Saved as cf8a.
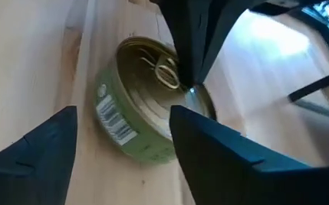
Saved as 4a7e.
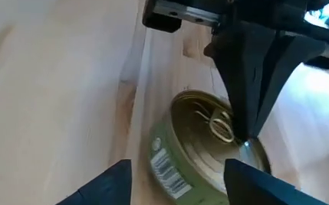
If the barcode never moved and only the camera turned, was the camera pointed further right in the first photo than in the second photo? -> yes
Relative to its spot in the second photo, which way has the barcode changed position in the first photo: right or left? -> left
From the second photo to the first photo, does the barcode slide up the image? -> yes
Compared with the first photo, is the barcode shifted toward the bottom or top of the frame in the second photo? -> bottom
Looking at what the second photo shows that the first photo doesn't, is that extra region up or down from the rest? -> up
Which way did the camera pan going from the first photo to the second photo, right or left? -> left
